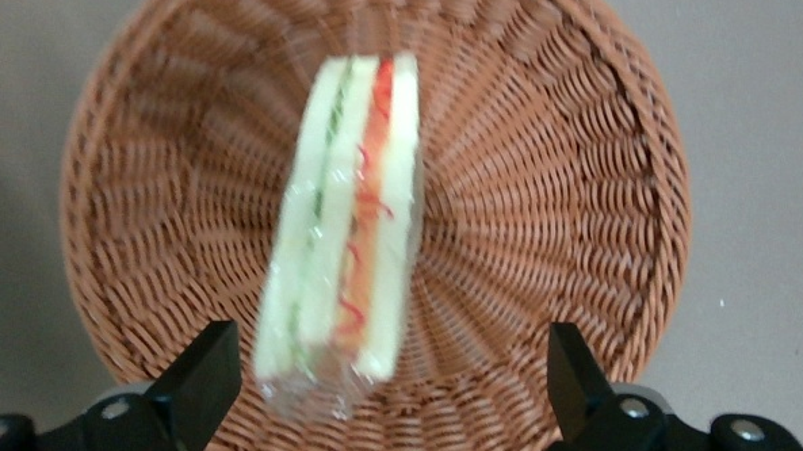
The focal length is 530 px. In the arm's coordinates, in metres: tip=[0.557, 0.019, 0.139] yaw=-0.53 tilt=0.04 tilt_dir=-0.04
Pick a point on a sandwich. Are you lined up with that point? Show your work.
Sandwich: pixel (345, 236)
Spot straight below the gripper: (400, 295)
Offset right in the image ≈ -0.021 m
Offset up in the image ≈ 0.019 m
Image right, in the arm's axes = (cos(yaw), sin(yaw)) = (cos(-0.53), sin(-0.53)) = (0.863, -0.506)
Image up, in the arm's axes = (-sin(yaw), cos(yaw)) = (0.506, 0.863)
Move = offset right × image right + offset up × image up = -0.021 × (0.863, -0.506) + 0.019 × (0.506, 0.863) = (-0.009, 0.027) m
New position = tip + move = (0.557, 0.019) + (-0.009, 0.027) = (0.548, 0.046) m
Distance to move = √((-0.009)² + 0.027²) = 0.028 m
Lined up (within 0.02 m)? 0.028 ≥ 0.02, so no
